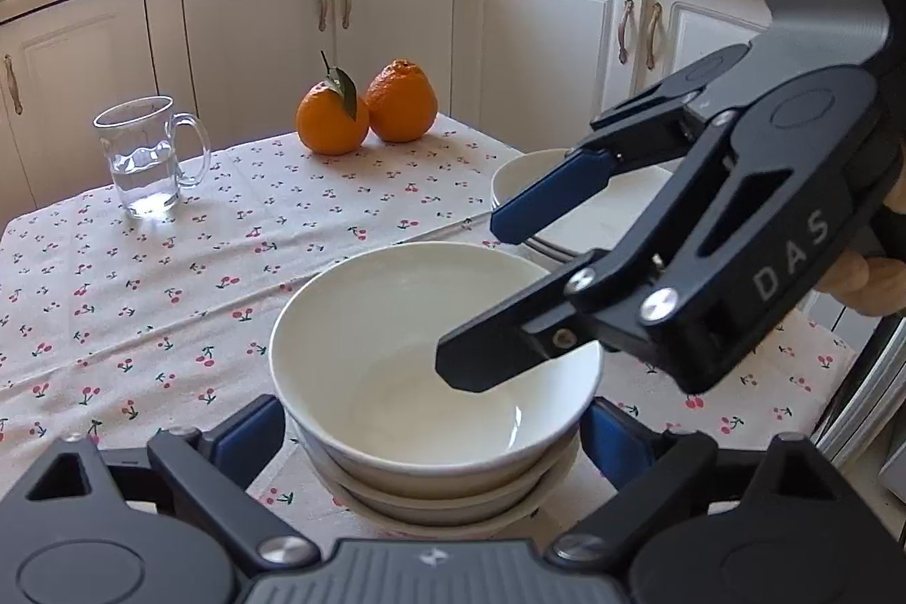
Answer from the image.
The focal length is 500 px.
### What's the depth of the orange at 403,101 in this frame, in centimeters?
51.8 centimeters

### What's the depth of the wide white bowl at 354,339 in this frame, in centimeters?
18.8 centimeters

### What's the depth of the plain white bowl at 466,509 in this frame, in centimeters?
13.1 centimeters

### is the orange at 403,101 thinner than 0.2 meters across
Yes

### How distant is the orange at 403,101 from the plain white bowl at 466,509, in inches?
18.4 inches

